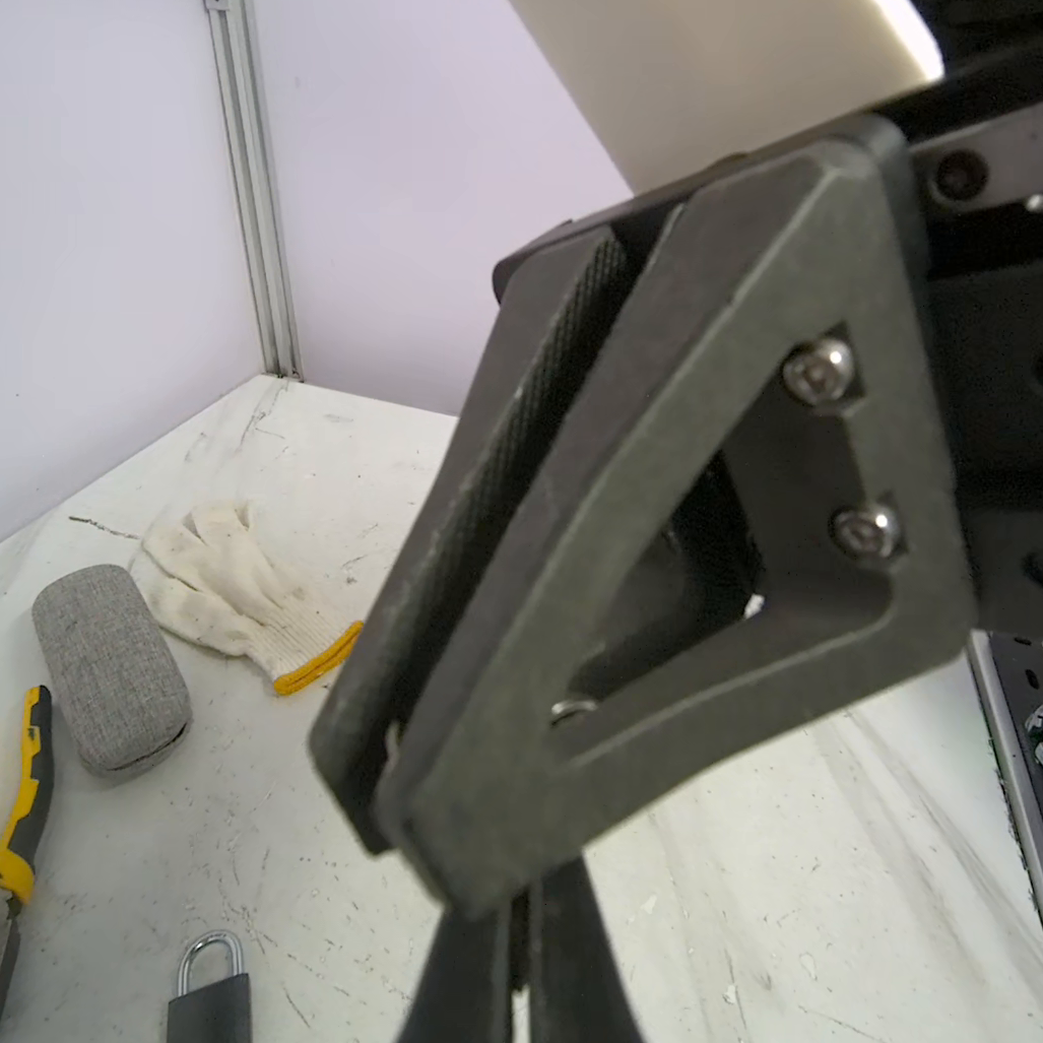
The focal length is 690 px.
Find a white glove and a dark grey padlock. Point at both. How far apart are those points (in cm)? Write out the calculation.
White glove: at (227, 599), depth ≈ 47.8 cm
Dark grey padlock: at (207, 1027), depth ≈ 27.8 cm
Offset in the image plane ≈ 14.6 cm
Depth offset = 47.8 - 27.8 = 20.0 cm
Total distance = sqrt(offset in the image plane^2 + depth offset^2) = sqrt(14.6^2 + 20.0^2) = 24.8 cm
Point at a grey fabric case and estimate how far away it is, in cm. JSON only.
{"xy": [112, 671], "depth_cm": 39.1}
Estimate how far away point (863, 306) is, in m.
0.079
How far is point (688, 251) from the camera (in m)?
0.082
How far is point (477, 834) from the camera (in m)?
0.066
